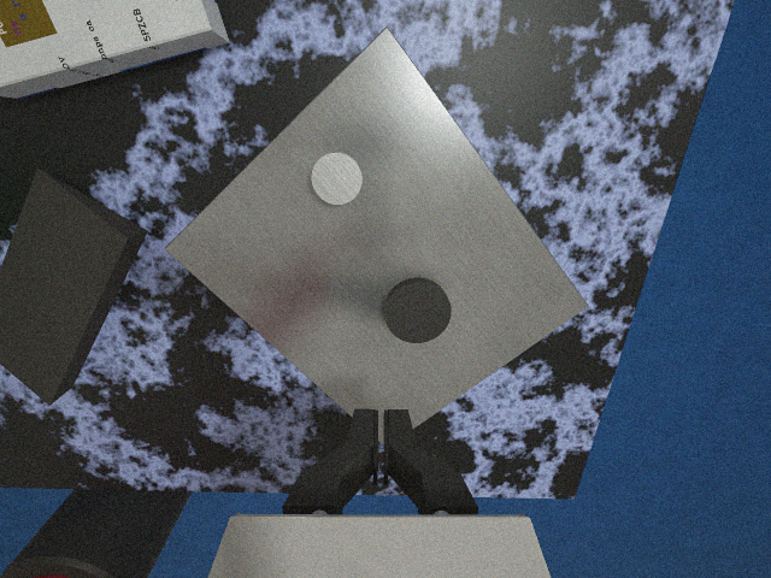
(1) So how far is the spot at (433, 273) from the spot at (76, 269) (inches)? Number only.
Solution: 7.1
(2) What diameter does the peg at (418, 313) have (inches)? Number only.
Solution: 1.4
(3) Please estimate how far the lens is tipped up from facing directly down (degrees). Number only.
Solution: 21
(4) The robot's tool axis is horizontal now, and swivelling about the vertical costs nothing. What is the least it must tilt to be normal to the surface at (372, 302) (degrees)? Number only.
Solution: 90
